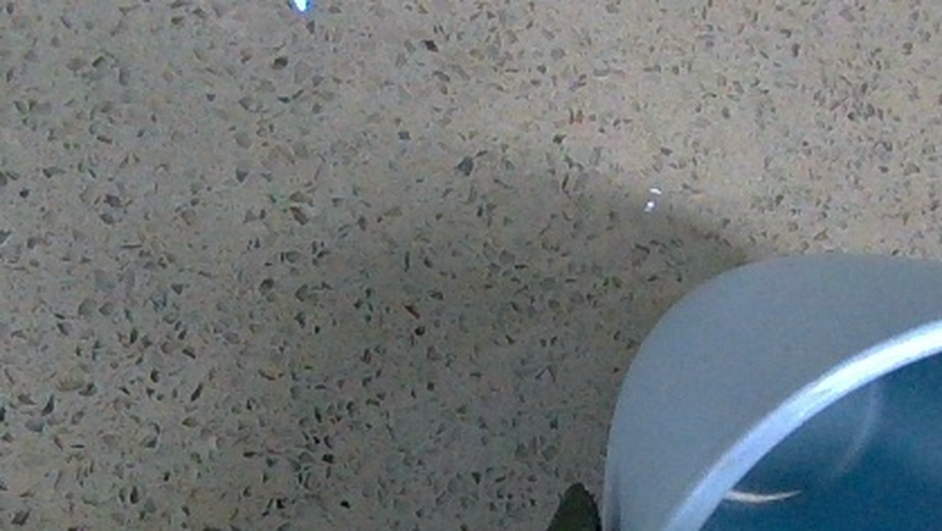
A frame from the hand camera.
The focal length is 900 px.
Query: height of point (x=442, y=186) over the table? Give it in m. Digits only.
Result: 0.000
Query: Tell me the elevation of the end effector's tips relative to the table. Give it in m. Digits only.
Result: 0.074
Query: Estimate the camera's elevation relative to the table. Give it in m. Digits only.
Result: 0.169
